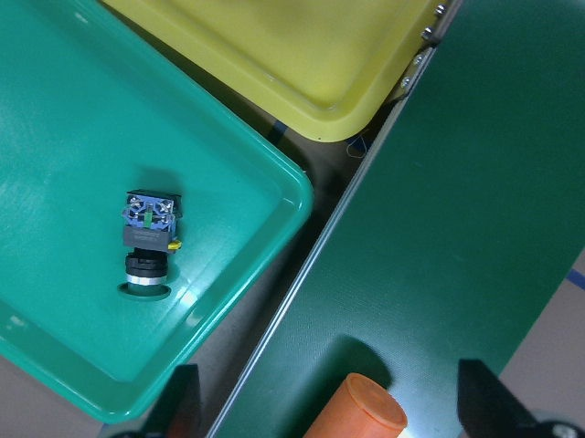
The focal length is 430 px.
Operator: The spot at pixel (410, 175) from the spot at pixel (297, 262), distance?
1) 0.033 m
2) 0.121 m
3) 0.017 m
4) 0.063 m
Robot: 2
Operator: nearer the camera? the spot at pixel (410, 175) or the spot at pixel (297, 262)
1) the spot at pixel (410, 175)
2) the spot at pixel (297, 262)
Robot: 1
Operator: how far away is the spot at pixel (375, 302) from the camera in this shot
1) 1.861 m
2) 0.983 m
3) 0.519 m
4) 0.274 m
Robot: 4
